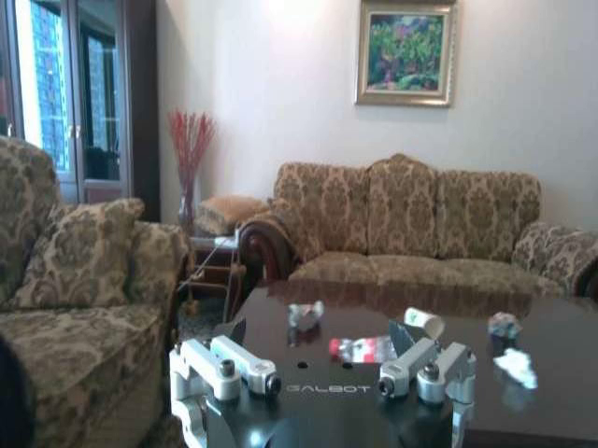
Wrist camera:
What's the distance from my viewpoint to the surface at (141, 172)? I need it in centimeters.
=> 253.5 cm.
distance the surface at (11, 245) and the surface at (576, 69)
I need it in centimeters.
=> 375.1 cm.
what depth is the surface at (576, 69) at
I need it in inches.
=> 97.0 in.
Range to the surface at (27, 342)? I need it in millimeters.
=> 946 mm.
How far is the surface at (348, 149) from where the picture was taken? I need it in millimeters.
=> 2660 mm.
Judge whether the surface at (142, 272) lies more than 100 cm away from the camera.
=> Yes.
